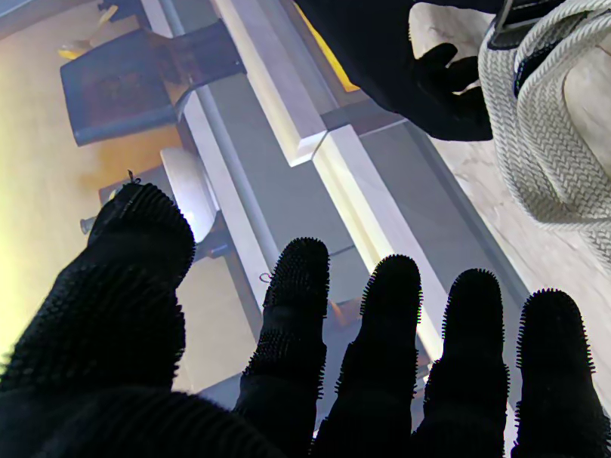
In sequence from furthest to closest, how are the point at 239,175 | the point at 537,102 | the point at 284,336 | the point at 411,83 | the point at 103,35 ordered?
the point at 103,35
the point at 239,175
the point at 411,83
the point at 537,102
the point at 284,336

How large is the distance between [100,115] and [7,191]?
154mm

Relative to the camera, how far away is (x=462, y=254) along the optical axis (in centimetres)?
46.9

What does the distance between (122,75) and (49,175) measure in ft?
0.59

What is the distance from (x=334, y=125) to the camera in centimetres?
56.4

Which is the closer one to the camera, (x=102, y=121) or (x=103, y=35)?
(x=102, y=121)

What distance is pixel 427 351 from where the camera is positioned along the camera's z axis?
42.6 centimetres

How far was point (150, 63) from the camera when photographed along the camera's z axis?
647mm

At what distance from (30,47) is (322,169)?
0.52 m

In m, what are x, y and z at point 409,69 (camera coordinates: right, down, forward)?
(0.064, -0.096, 0.248)

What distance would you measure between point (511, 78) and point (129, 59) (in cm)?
59.5

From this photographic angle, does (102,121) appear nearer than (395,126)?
No

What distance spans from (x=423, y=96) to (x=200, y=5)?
55.2cm

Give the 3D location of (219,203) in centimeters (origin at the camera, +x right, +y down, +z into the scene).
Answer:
(-10.5, -3.1, 53.5)

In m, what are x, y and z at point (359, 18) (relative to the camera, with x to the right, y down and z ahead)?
(0.031, -0.117, 0.233)

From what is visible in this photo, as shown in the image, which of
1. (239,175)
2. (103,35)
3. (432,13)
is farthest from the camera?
(103,35)

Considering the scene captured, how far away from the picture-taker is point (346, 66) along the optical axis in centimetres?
25.9

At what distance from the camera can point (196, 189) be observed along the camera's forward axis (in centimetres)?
54.7

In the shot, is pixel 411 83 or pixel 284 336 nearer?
pixel 284 336

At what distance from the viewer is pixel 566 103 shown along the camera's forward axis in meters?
0.24

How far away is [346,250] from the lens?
48.9 cm

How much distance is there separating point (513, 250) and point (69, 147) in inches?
23.14

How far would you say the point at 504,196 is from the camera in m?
0.40
